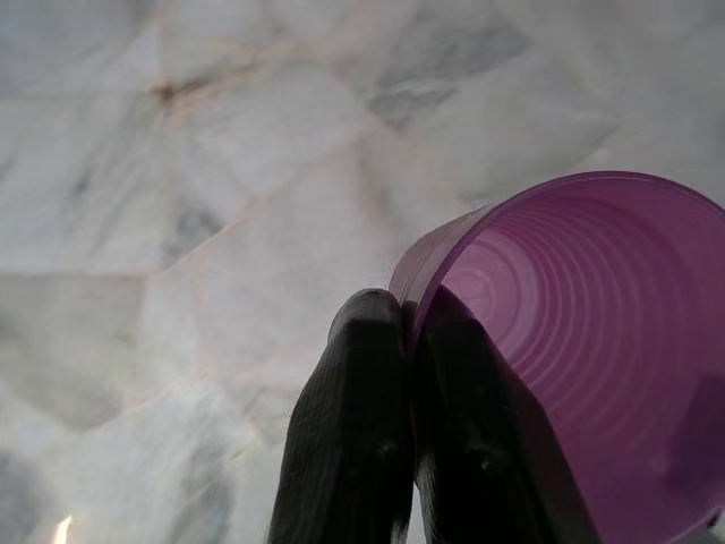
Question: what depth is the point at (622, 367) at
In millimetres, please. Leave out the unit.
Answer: 127

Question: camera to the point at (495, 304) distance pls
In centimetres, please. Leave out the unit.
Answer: 14.6

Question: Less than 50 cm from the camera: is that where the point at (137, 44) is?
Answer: No.

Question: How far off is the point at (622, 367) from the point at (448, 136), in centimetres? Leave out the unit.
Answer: 70.2

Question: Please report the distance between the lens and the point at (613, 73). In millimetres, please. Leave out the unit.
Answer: 779

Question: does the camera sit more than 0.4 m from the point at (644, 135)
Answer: Yes.

